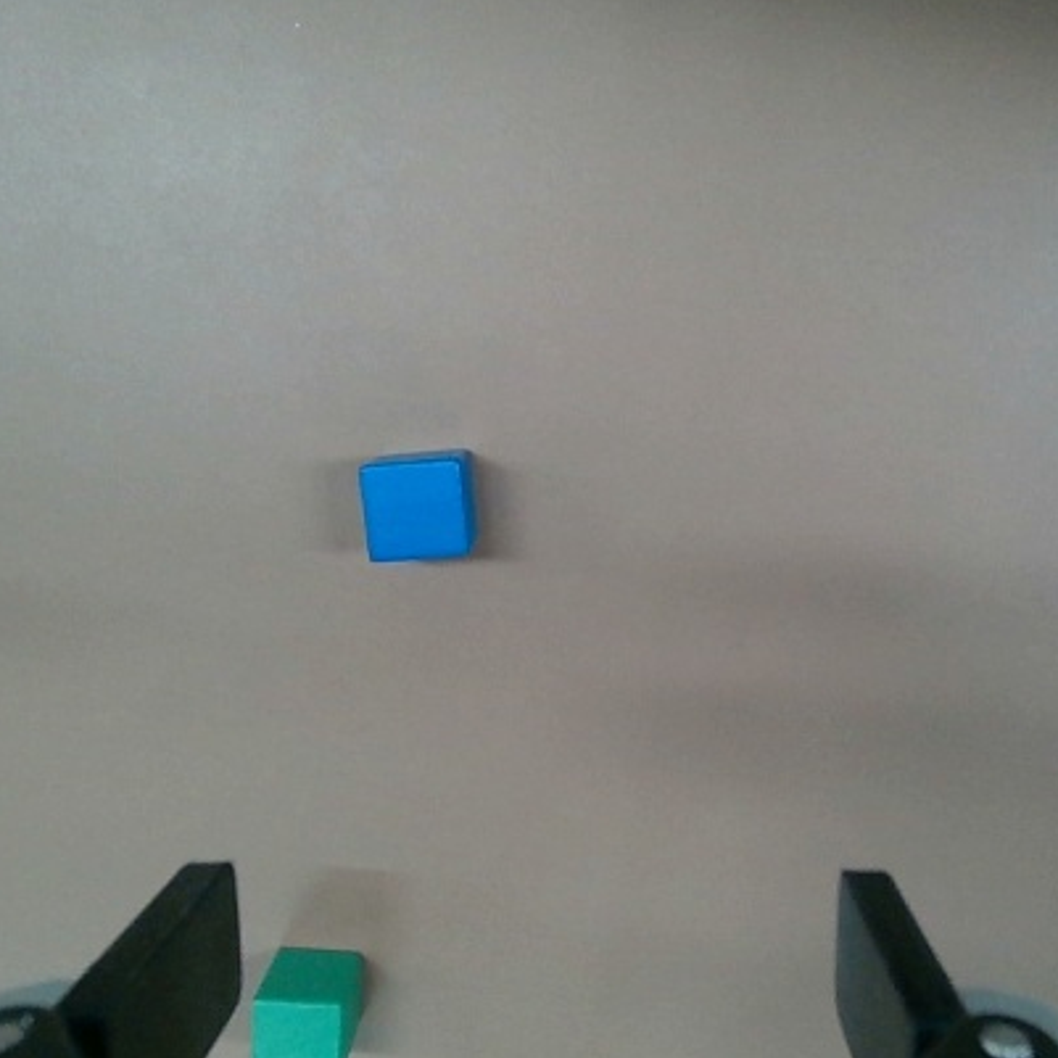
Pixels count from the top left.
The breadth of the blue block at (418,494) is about 5 cm.
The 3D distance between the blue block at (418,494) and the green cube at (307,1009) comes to 29 cm.
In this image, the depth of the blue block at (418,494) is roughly 50 cm.
